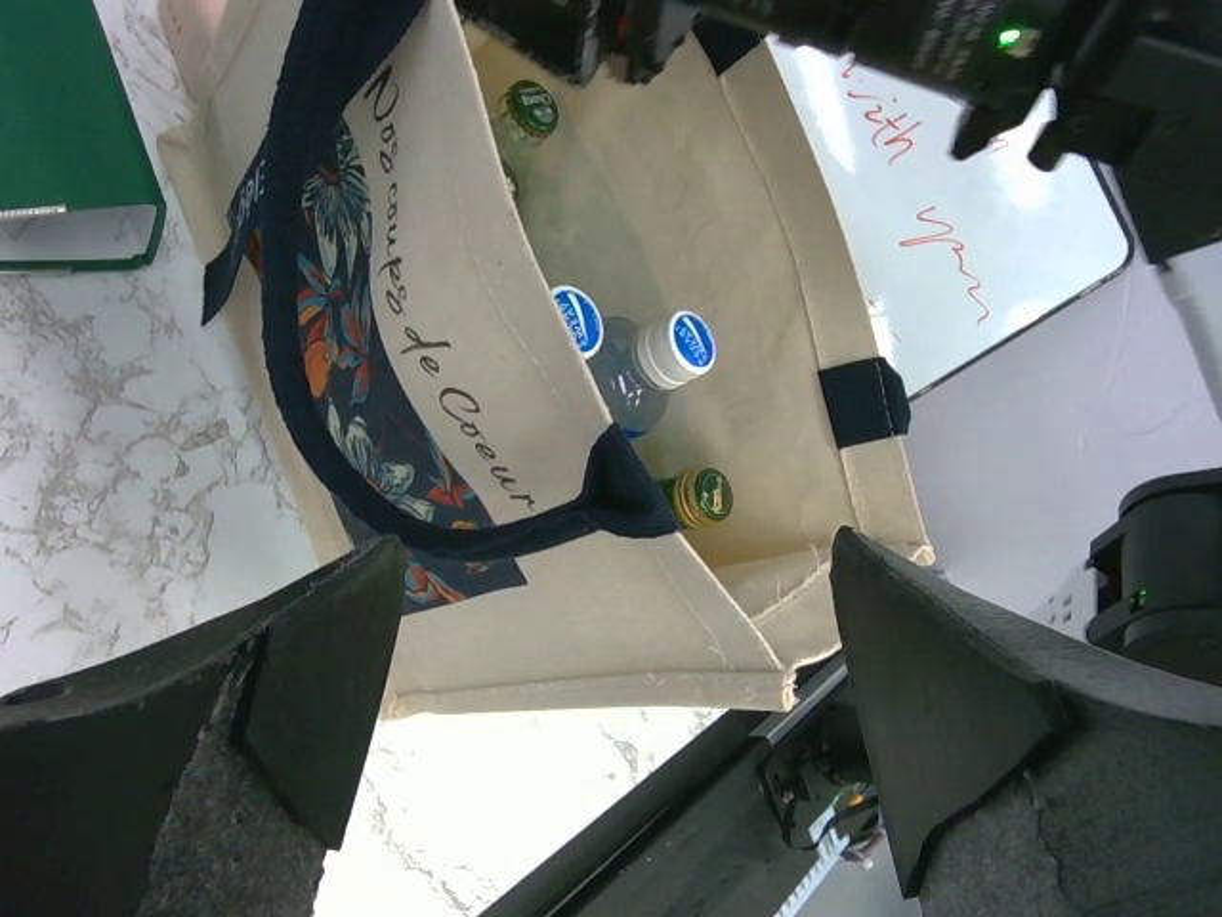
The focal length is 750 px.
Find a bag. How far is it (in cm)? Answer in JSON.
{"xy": [434, 392], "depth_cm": 27.3}
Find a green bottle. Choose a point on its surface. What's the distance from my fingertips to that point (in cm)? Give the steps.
Where the fingertips would meet: pixel (613, 554), depth ≈ 14.9 cm
Green bottle: pixel (697, 495), depth ≈ 33.8 cm
Forward = object depth − fingertip depth = 33.8 − 14.9 = 18.9 cm
Right of the fingertips ≈ 3.6 cm
Down from the fingertips ≈ -0.3 cm
Total distance = √(forward² + right² + down²) = √(18.9² + 3.6² + (-0.3)²) = 19.2 cm
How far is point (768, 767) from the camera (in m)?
0.589
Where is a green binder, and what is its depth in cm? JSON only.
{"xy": [83, 205], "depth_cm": 30.3}
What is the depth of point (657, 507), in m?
0.212
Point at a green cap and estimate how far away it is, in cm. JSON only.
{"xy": [531, 106], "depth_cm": 34.8}
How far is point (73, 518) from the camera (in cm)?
33.6
